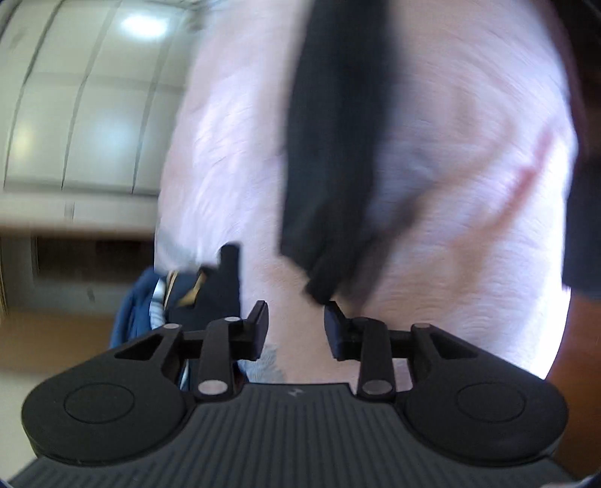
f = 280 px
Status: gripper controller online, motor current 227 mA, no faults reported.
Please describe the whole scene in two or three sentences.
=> The view is tilted and shows an indoor space with a large, rumpled, pale pink cloth on which a long dark piece of fabric rests. A black gripper with two open fingers occupies the bottom of the image, and a bundle of dark and blue fabric lies on the left. Pale panels with a bright reflection appear in the blurred background at the upper left.
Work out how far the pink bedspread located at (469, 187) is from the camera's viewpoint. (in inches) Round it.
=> It's 5 in away.
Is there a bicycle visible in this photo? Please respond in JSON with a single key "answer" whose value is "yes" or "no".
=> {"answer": "no"}
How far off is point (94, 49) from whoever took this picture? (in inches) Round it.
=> Depth: 53 in.
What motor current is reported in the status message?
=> 227 mA
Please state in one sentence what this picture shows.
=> A black two-fingered gripper is held over a pale pink fabric surface, with a long dark piece of cloth lying on it and a bundle of dark and blue fabric to the left.
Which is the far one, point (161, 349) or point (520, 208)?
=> My answer is point (520, 208).
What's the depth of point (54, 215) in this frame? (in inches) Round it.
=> The camera is 58 in from point (54, 215).
